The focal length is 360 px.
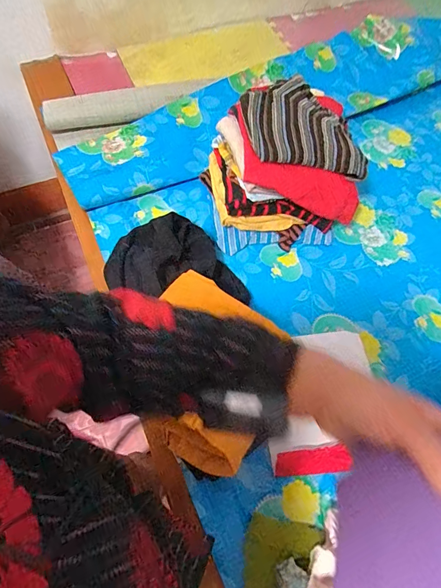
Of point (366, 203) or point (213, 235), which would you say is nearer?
point (213, 235)

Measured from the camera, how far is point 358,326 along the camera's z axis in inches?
31.01

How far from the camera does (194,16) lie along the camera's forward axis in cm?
130.3

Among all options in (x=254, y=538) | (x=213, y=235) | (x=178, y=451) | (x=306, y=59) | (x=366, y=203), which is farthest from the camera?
(x=306, y=59)

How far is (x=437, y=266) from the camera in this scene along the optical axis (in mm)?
868

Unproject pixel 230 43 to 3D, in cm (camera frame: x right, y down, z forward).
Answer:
(3.1, -80.0, 116.5)

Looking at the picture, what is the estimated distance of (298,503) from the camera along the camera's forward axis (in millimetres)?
638

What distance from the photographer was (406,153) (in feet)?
3.440

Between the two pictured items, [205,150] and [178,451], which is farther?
[205,150]

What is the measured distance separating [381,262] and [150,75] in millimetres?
938

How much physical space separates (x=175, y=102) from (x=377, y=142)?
58.9cm

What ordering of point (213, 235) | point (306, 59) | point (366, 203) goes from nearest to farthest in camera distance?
point (213, 235)
point (366, 203)
point (306, 59)

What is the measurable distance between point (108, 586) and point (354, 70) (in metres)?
1.328

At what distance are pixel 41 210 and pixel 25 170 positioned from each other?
187 millimetres

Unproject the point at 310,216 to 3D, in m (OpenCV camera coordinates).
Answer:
(0.209, -0.180, 0.849)

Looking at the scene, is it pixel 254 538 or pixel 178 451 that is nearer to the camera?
pixel 178 451

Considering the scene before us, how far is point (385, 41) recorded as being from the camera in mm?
1132

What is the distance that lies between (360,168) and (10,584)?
827 mm

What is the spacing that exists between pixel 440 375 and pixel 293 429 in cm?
34.3

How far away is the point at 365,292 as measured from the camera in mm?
831

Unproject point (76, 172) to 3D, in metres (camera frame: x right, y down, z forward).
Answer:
(-0.358, -0.301, 0.906)

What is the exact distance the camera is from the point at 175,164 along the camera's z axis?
930mm

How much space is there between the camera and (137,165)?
2.948 feet
